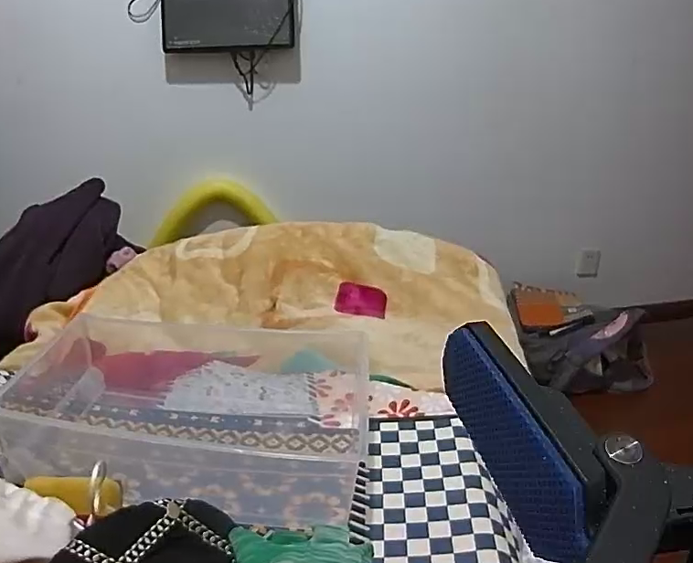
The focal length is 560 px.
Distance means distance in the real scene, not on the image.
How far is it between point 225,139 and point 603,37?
4.303 ft

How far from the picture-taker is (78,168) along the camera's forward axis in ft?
5.546

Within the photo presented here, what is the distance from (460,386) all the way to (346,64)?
1647mm

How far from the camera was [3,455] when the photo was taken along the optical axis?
1.127 feet

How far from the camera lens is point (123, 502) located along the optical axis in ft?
1.172

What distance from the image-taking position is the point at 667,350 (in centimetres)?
180.7

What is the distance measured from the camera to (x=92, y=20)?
1.512 meters

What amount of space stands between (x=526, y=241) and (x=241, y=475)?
5.561 feet

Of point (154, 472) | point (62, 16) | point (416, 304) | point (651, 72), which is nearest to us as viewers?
point (154, 472)

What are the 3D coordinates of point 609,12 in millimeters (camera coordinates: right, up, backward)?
(933, 815, -1595)

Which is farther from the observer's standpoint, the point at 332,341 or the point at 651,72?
the point at 651,72

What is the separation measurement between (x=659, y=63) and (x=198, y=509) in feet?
6.581

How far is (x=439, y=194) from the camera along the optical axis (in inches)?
70.54

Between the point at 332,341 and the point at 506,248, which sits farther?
the point at 506,248

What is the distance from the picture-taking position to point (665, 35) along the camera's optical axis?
1630mm

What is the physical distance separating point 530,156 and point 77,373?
5.328 feet

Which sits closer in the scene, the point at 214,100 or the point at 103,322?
the point at 103,322

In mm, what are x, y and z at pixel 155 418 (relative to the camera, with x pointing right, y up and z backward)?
(-158, -123, -462)

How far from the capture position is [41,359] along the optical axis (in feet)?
1.314

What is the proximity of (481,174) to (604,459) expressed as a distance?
5.828 feet

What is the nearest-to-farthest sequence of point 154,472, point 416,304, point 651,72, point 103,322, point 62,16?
point 154,472 < point 103,322 < point 416,304 < point 62,16 < point 651,72

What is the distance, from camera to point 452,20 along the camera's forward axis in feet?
5.206

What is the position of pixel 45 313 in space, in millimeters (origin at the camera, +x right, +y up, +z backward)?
(-500, -68, -860)
